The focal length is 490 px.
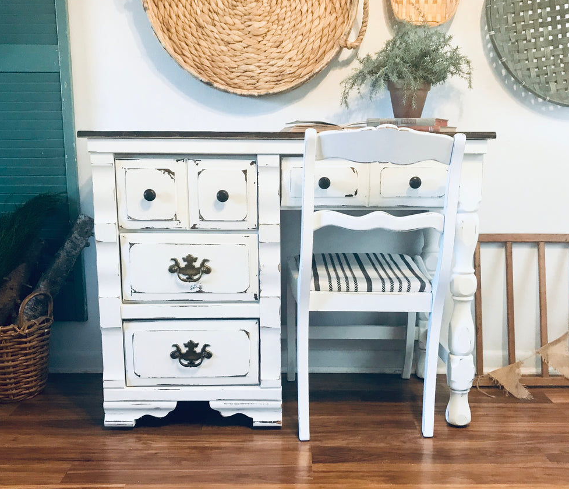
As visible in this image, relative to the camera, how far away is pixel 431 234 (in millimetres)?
1743

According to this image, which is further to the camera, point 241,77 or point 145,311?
point 241,77

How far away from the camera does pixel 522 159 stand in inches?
72.9

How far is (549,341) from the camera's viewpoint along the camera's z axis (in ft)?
6.31

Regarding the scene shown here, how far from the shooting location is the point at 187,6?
1734 millimetres

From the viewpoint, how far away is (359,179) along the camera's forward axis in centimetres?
141

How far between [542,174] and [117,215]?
59.9 inches

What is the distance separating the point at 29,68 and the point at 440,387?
73.3 inches

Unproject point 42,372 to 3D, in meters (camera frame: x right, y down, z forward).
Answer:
(-0.85, 0.45, 1.74)

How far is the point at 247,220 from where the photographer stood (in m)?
1.42

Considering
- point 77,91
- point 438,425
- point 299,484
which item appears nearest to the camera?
point 299,484

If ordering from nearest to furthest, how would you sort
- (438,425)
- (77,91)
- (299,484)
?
(299,484) → (438,425) → (77,91)

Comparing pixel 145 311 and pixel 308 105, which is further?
pixel 308 105

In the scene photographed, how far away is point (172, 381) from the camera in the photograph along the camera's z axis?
1.48 meters

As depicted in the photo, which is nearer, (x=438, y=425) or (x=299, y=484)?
(x=299, y=484)

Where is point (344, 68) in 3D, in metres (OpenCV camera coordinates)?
(0.22, -0.64, 1.81)

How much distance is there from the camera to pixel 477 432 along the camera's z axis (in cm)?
149

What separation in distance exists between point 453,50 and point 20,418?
6.05 feet

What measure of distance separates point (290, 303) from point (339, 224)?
571 mm

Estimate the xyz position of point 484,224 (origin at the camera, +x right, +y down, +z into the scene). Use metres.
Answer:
(0.77, -0.08, 1.90)

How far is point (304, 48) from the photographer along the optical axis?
69.5 inches

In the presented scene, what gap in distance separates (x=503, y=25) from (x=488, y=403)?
4.32ft

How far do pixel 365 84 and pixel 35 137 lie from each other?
1.21 meters
